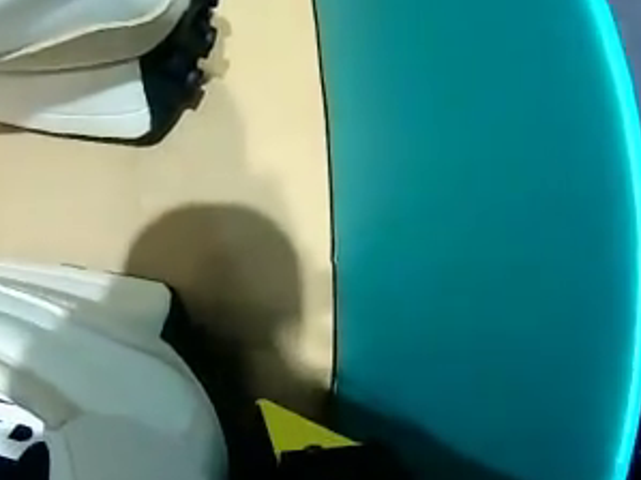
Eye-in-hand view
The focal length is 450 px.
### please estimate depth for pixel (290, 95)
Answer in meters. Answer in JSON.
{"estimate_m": 0.182}

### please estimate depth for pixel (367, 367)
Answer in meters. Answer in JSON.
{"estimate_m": 0.155}

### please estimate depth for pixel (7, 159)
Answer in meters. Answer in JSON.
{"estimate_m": 0.144}

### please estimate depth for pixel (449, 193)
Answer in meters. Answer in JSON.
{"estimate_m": 0.110}

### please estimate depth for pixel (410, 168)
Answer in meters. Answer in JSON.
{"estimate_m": 0.128}

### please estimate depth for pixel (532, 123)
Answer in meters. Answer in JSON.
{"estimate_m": 0.080}

